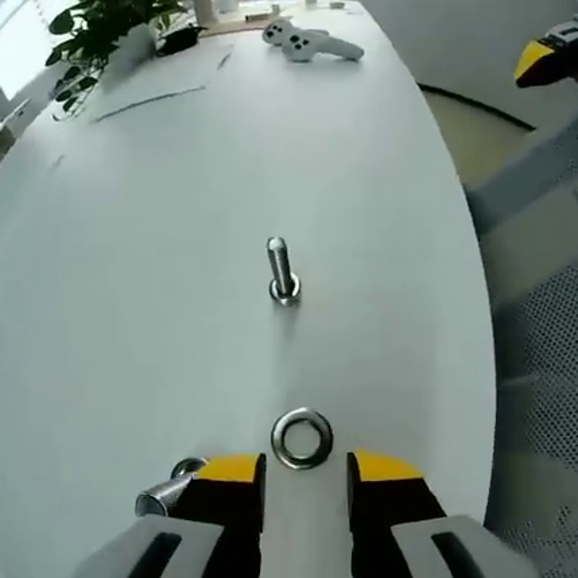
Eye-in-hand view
Would you say the washer located at 303,414 is wider than 2cm? True or false? Answer: true
Quick one: depth of the washer located at 303,414? Give it in centimetres. Tell me briefly. Answer: 16.7cm from the camera.
